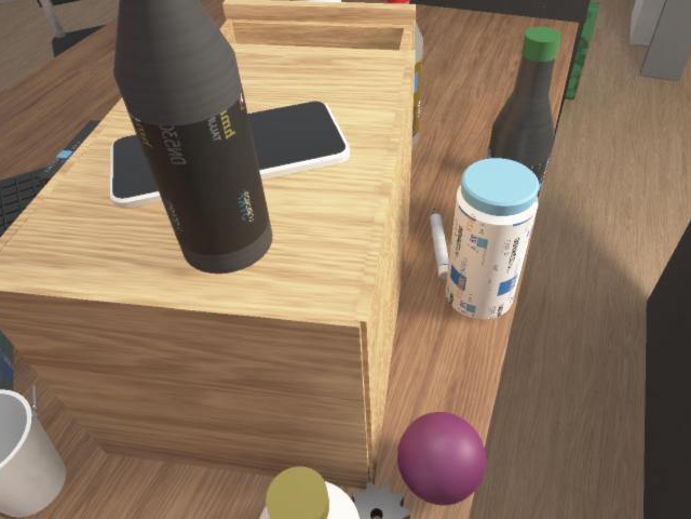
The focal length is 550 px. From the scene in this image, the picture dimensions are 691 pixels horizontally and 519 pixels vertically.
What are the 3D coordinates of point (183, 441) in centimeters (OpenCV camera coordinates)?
(-12.4, 13.9, 42.2)

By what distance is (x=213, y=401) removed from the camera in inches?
14.38

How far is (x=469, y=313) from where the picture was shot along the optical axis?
0.532 meters

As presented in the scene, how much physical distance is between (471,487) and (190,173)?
29.0 centimetres

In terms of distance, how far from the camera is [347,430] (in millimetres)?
364

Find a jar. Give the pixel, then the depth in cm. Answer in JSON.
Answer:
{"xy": [490, 236], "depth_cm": 45.4}

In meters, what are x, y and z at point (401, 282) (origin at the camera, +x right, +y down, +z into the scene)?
(0.059, 0.025, 0.578)

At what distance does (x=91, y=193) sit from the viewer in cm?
36.7

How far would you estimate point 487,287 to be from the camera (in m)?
0.499

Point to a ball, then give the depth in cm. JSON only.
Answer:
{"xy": [442, 458], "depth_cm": 38.1}

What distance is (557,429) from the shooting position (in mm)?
1188

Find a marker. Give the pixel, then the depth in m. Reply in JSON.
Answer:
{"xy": [439, 244], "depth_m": 0.598}

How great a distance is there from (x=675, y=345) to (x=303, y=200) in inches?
41.73

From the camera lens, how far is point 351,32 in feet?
1.945

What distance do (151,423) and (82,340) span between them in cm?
10.3

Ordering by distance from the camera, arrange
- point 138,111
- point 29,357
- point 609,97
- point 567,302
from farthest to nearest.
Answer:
point 609,97, point 567,302, point 29,357, point 138,111

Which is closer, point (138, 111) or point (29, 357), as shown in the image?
point (138, 111)

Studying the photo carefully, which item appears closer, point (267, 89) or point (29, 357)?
point (29, 357)

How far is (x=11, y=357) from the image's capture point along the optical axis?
1.762 ft

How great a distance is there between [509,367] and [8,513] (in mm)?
1097
